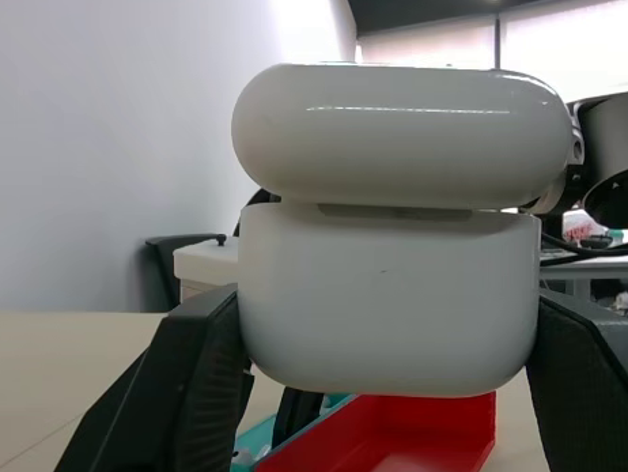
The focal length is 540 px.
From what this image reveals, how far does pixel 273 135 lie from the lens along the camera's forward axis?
76 mm

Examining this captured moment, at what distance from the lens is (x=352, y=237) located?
0.273ft

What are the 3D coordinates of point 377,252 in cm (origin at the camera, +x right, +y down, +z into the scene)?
(1.0, 0.3, 8.3)

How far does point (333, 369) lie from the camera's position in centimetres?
8.4

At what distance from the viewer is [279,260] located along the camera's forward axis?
0.278 feet

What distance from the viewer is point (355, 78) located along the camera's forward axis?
0.076 metres

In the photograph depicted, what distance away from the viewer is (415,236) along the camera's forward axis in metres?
0.082

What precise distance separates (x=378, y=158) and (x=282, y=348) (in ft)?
0.110

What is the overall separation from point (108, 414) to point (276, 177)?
39mm

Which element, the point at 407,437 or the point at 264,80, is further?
the point at 407,437

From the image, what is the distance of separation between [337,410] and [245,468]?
0.254ft

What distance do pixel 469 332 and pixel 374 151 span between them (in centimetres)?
3.1

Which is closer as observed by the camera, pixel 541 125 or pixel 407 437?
pixel 541 125

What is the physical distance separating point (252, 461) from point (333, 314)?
23.1 centimetres

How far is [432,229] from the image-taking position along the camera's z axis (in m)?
0.083

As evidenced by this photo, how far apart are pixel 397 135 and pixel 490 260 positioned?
0.025 meters

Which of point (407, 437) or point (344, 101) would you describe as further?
point (407, 437)

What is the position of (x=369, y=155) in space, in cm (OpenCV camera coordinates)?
(0.8, -1.1, 7.5)

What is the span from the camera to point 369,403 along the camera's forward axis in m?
0.351

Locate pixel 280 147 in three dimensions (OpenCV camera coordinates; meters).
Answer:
(-0.005, -0.012, 0.077)

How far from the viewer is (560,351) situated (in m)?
0.079
